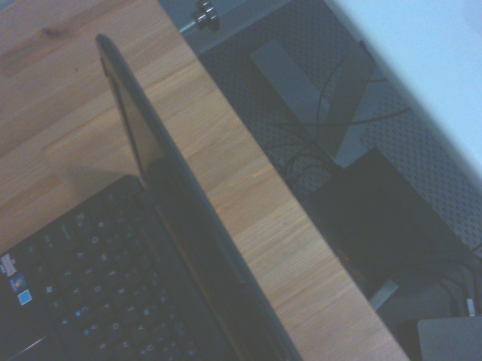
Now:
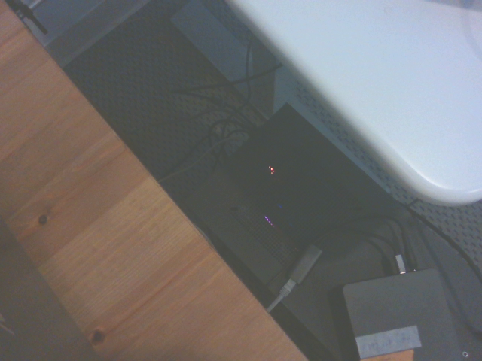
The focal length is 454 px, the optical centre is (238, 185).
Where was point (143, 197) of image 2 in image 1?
[287, 214]
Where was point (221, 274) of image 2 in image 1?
[350, 289]
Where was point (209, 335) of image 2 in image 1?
[336, 340]
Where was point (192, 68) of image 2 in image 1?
[264, 101]
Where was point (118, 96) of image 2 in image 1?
hidden
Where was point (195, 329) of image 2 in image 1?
[324, 332]
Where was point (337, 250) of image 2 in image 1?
[410, 287]
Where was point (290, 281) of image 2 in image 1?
hidden
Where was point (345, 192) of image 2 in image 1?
[422, 234]
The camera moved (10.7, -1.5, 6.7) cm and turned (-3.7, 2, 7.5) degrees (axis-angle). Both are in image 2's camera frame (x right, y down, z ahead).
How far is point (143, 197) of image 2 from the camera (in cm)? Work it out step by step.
Match in image 1: (287, 214)
Lens distortion: small
With the camera's turn undone = (287, 214) rotated by (3.7, -2, -7.5) degrees = (272, 179)
Shift in x = 272 - 143 = 129 px
Pixels from centre = 272 - 238 = 34 px
Depth = (focal length * move right - pixels from centre * move ahead) / shift = (454 * 10.7 - 34 * 6.7) / 129 = (4857.8 - 227.8) / 129 = 4630 / 129 = 35.9 cm
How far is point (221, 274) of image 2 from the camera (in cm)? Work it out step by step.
Match in image 1: (350, 289)
Lens distortion: small
With the camera's turn undone = (350, 289) rotated by (3.7, -2, -7.5) degrees = (343, 244)
Shift in x = 343 - 221 = 122 px
Pixels from centre = 343 - 238 = 105 px
Depth = (focal length * move right - pixels from centre * move ahead) / shift = (454 * 10.7 - 105 * 6.7) / 122 = (4857.8 - 703.5) / 122 = 4154.3 / 122 = 34.1 cm
